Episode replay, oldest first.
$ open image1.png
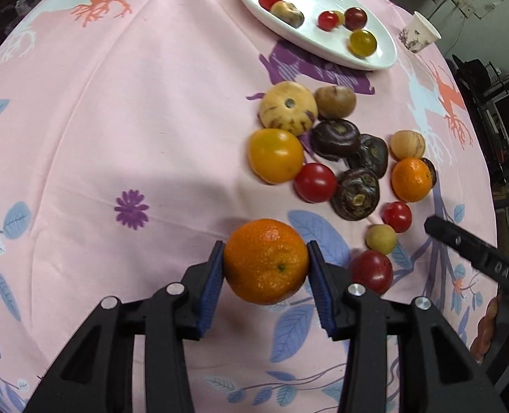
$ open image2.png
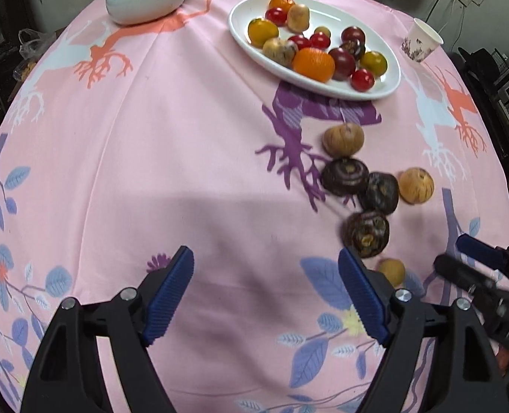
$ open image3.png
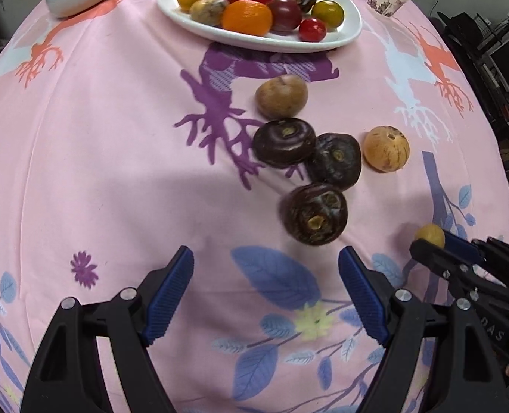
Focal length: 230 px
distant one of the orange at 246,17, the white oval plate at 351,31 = white oval plate
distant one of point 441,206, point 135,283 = point 441,206
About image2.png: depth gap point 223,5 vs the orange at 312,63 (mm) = 61
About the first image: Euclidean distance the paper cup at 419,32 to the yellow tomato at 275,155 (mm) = 419
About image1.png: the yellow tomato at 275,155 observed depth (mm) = 150
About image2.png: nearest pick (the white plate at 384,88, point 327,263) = point 327,263
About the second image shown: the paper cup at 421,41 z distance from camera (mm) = 247
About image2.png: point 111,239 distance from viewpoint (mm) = 167
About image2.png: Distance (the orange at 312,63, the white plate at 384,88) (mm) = 116
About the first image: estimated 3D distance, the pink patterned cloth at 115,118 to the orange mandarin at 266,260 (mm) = 154
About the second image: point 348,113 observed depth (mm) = 237
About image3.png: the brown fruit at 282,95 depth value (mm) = 144
